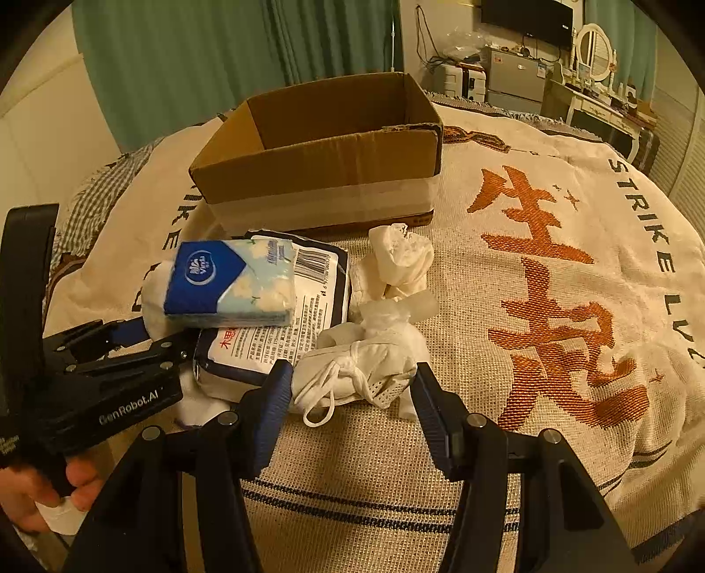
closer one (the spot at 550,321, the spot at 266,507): spot at 266,507
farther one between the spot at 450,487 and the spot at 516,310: spot at 516,310
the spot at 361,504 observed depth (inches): 4.9
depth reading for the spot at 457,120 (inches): 14.6
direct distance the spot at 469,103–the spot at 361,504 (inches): 25.4
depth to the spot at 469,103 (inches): 16.6
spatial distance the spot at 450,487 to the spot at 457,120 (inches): 19.6
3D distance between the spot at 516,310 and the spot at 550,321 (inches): 1.4
